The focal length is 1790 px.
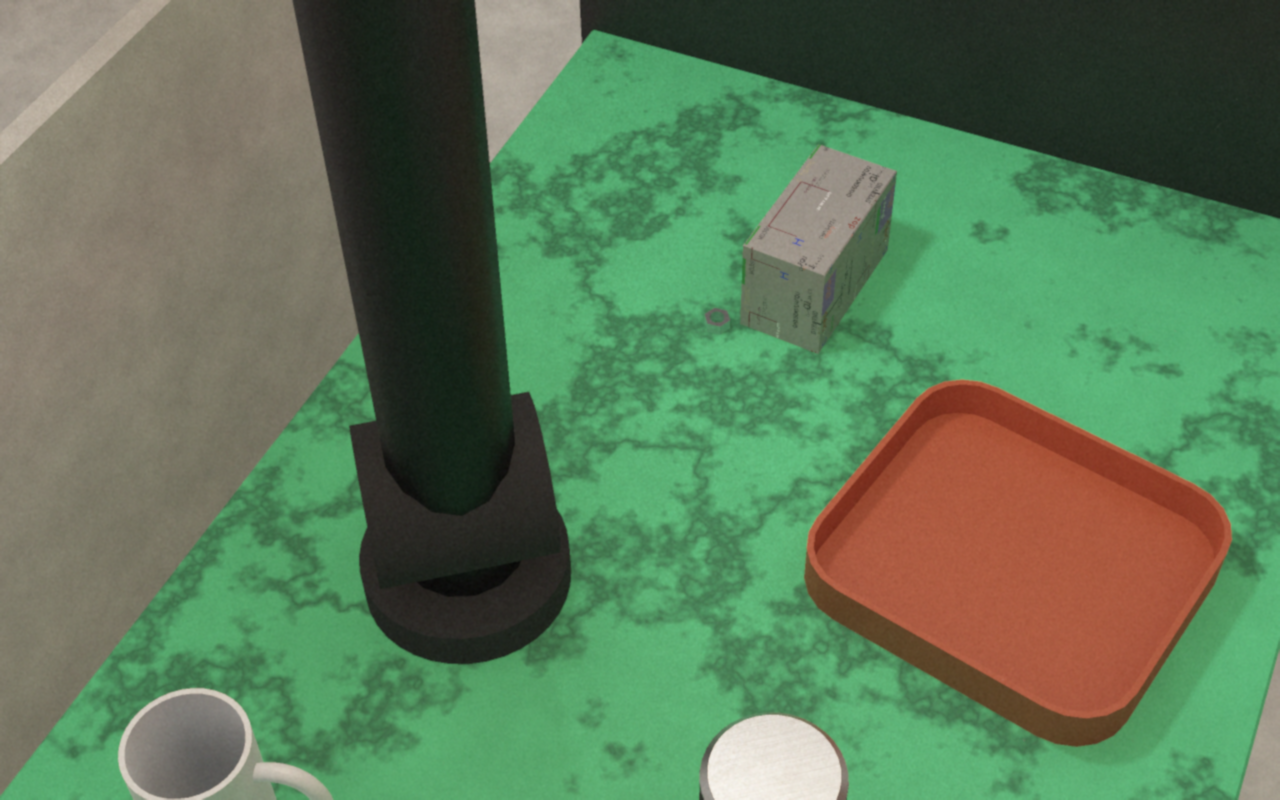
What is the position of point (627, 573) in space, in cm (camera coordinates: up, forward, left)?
(-10.7, 110.3, 0.8)

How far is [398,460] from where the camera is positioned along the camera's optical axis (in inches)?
37.63

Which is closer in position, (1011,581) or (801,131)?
(1011,581)

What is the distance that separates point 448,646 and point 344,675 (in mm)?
68

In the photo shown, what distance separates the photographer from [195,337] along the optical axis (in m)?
1.459

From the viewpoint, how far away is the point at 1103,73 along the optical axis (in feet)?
4.190

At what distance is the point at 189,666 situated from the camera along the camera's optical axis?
3.491 ft

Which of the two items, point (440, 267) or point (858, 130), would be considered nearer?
point (440, 267)

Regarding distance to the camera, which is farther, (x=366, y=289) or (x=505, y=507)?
(x=505, y=507)

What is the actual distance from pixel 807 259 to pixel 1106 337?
0.727ft

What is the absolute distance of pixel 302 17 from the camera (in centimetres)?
71.2

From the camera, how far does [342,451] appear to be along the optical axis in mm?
1171

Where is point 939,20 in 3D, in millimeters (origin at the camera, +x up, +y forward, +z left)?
(276, 1306, -218)

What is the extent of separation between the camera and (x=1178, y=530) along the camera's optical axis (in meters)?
1.113

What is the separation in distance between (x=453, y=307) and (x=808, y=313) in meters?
0.404

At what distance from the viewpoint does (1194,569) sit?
1094 mm

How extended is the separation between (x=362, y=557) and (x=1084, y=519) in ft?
1.465
